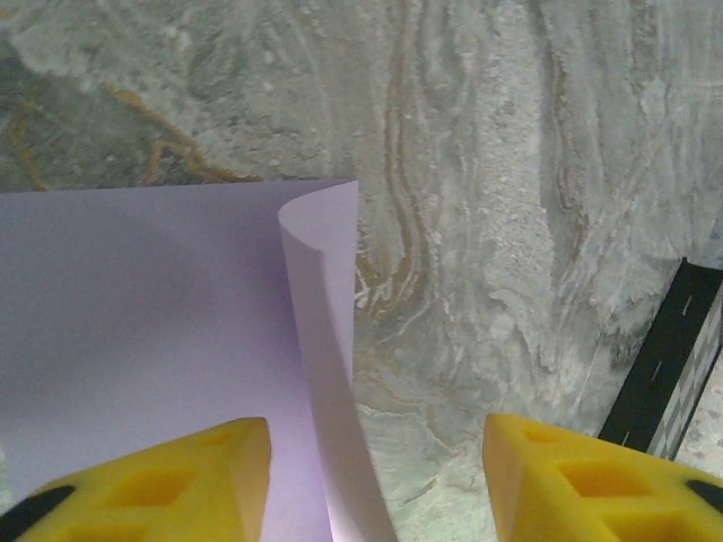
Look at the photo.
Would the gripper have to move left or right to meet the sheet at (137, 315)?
Left

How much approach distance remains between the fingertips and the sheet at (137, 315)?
1.9 cm

